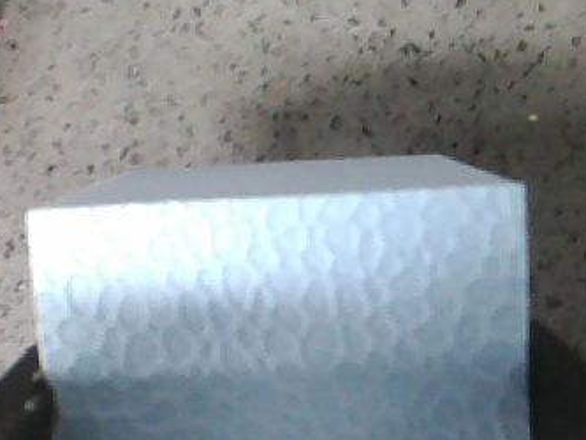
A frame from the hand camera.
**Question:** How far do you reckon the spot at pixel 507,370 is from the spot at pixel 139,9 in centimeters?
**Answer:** 13.9 cm

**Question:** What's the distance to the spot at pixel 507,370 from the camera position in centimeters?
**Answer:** 10.3 cm

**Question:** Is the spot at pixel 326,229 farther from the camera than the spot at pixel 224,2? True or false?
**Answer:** false

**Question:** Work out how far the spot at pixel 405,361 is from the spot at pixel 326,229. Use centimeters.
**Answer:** 1.8 cm

